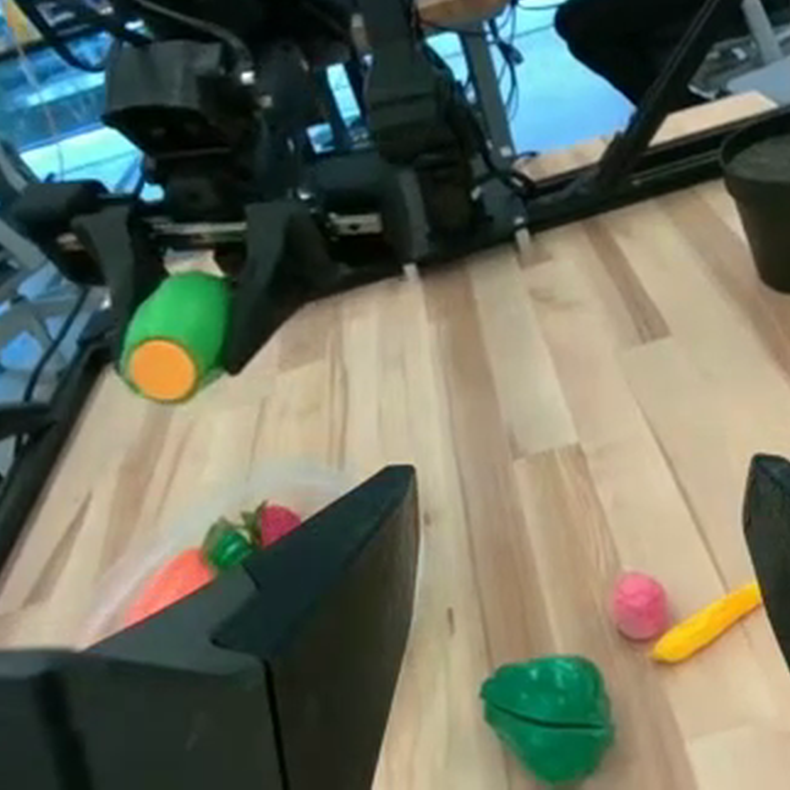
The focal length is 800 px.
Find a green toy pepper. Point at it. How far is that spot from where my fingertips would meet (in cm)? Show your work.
Where the fingertips would meet: pixel (578, 497), depth ≈ 11.0 cm
Green toy pepper: pixel (549, 703), depth ≈ 31.6 cm
Ahead = object depth − fingertip depth = 31.6 − 11.0 = 20.6 cm
Right of the fingertips ≈ 0.8 cm
Down from the fingertips ≈ 11.9 cm
Straight-line distance = √(ahead² + right² + down²) = √(20.6² + 0.8² + 11.9²) = 23.8 cm
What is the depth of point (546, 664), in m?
0.331
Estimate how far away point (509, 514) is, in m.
0.466
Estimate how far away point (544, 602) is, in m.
0.409
